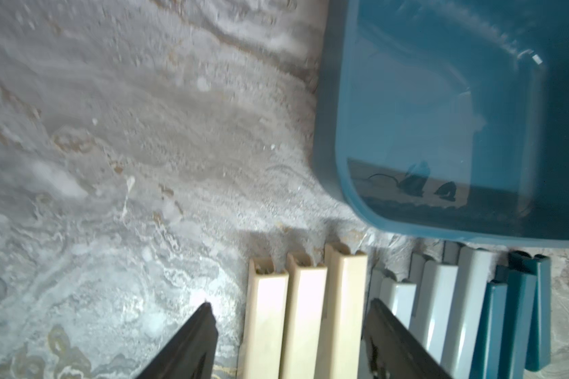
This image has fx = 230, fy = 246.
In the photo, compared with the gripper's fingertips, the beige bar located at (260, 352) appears lower.
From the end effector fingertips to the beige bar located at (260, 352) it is 100 millimeters.
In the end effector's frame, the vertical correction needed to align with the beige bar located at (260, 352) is 91 millimeters down.
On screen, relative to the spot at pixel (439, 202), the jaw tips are lower.
